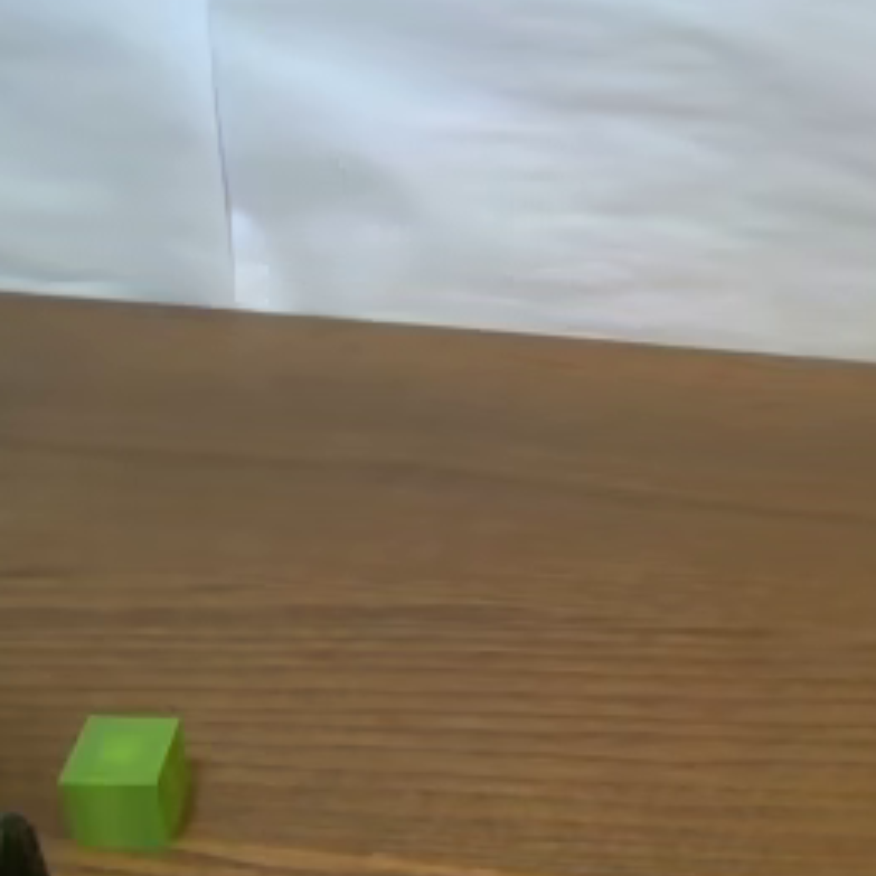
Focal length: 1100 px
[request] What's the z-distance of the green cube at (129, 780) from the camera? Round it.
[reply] about 12 inches
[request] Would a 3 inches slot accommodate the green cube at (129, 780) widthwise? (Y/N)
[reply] Y
